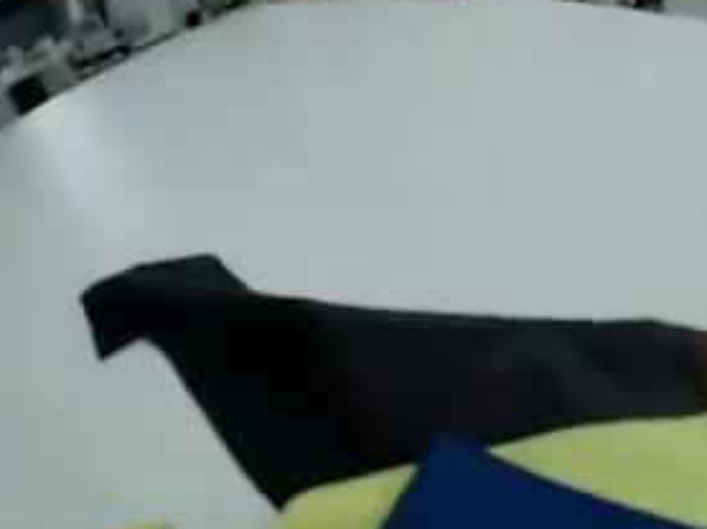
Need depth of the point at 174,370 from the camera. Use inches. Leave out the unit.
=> 11.6
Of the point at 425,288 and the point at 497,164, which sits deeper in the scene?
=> point at 497,164
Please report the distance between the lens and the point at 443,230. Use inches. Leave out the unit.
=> 13.3
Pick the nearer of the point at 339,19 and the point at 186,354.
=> point at 186,354
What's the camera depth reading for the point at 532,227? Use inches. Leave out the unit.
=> 12.5
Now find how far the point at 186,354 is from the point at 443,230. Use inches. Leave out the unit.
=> 6.9
